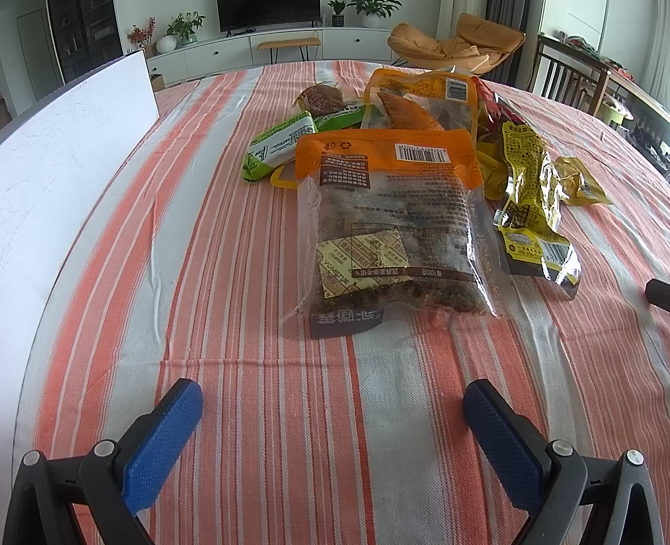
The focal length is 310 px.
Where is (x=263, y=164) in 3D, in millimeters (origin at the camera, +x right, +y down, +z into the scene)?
(-47, -72, 191)

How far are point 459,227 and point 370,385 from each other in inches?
3.18

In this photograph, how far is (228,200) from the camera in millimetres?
188

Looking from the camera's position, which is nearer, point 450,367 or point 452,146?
point 450,367

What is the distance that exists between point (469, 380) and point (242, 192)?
17.2 cm

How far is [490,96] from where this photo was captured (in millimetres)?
199

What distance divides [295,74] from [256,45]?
92.61 inches

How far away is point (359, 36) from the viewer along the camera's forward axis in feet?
6.657

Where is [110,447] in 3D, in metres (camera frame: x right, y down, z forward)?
(-0.062, 0.047, 0.058)

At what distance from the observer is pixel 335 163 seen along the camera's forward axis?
0.159 m

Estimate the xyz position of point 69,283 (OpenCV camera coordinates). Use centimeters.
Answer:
(-17.2, 0.3, 14.4)

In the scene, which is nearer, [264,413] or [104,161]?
[264,413]

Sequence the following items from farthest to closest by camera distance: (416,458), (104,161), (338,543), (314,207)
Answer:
(104,161) → (314,207) → (416,458) → (338,543)

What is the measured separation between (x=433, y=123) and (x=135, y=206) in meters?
0.220

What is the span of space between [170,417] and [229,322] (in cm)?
5.6

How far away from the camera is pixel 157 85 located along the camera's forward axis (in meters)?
1.931

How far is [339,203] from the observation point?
0.142 metres

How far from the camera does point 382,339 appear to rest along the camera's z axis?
126 mm

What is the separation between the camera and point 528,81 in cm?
167.6

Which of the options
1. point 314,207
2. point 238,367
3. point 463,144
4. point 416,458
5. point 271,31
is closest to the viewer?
point 416,458

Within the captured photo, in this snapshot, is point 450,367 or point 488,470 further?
point 450,367

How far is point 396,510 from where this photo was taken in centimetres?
8.1

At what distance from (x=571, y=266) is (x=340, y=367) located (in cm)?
14.1
